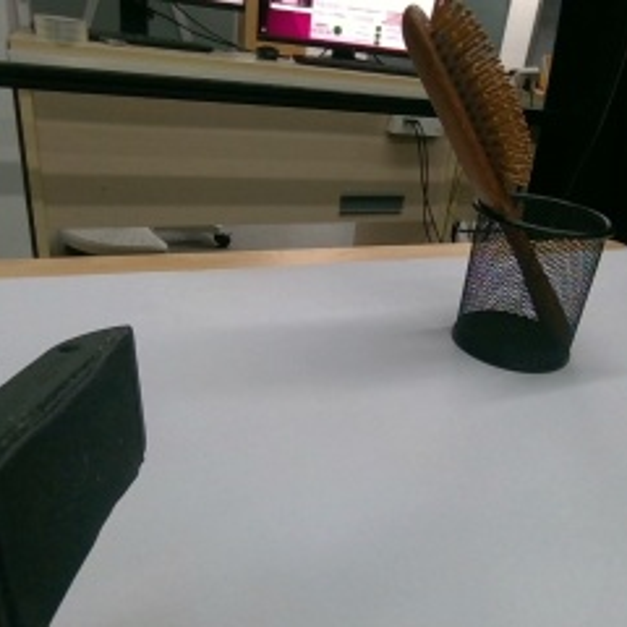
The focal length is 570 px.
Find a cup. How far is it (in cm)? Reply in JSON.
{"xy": [536, 254], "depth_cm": 33.9}
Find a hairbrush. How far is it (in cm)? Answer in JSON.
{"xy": [471, 90], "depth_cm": 31.7}
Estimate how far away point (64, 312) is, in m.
0.37
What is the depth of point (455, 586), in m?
0.21
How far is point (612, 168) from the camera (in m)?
1.51
